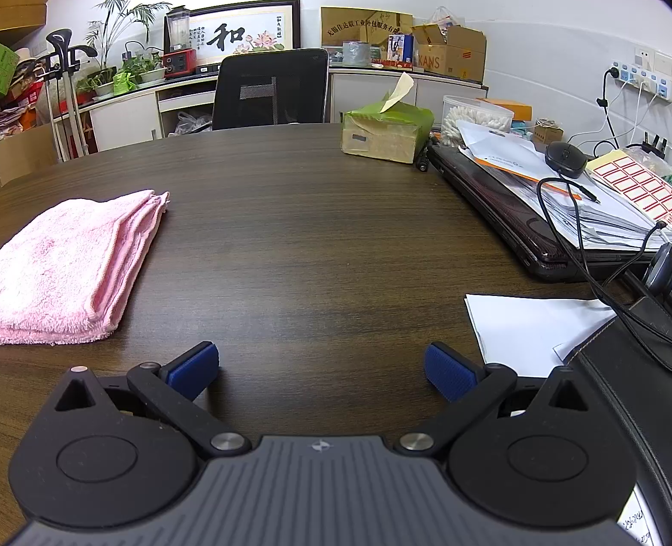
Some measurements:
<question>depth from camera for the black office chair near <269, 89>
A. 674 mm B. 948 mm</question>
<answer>B</answer>
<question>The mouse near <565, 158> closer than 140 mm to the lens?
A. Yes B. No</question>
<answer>B</answer>
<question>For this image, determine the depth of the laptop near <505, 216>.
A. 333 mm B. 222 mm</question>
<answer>B</answer>
